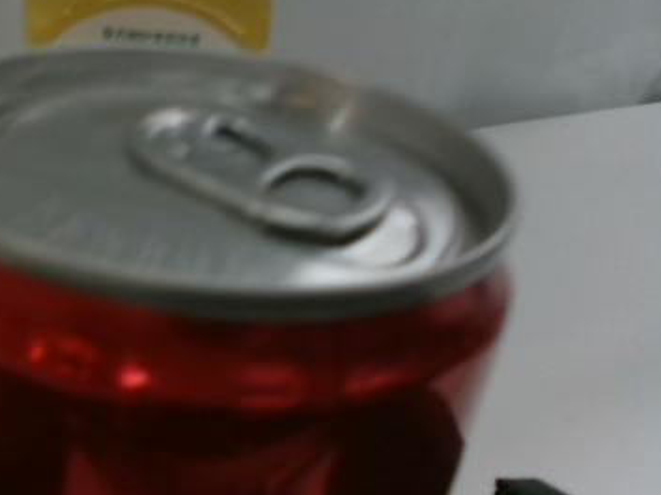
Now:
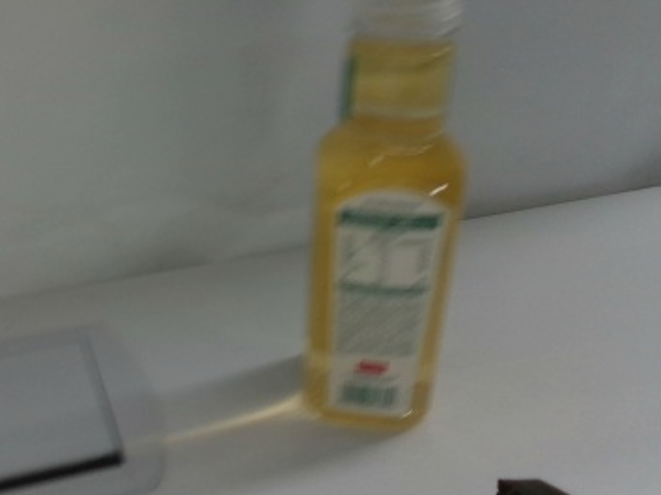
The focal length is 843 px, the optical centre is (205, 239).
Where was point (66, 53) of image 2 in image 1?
out of view
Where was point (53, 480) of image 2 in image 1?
out of view
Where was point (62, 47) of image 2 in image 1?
out of view
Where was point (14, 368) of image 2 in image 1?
out of view
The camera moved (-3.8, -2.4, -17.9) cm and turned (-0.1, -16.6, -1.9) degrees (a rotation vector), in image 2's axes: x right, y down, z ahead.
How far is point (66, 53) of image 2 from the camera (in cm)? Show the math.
In image 1: out of view, so can't triangulate
Depth by eye ≈ 41.9 cm
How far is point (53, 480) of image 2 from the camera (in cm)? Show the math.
In image 1: out of view, so can't triangulate
Depth by eye ≈ 37.8 cm
